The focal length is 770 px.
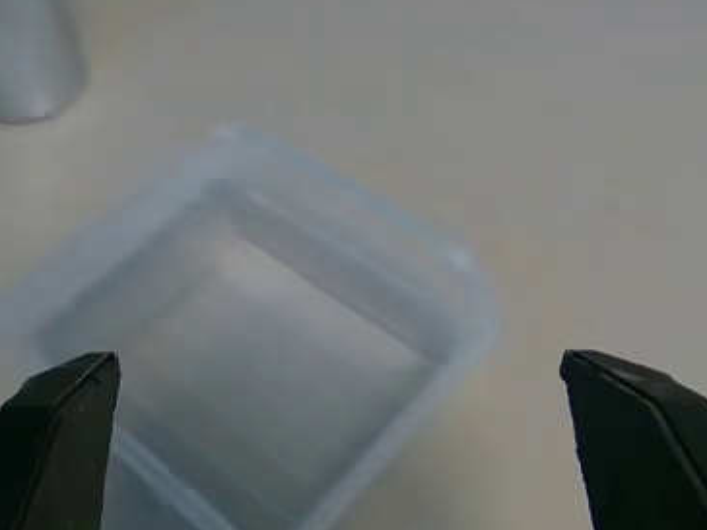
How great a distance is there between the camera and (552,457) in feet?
0.694

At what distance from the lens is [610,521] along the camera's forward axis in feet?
0.347

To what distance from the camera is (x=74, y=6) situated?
0.382 m

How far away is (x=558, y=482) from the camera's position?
206 millimetres

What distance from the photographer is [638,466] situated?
100 millimetres

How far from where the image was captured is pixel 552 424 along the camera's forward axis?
0.219 meters

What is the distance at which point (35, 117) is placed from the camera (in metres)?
0.325
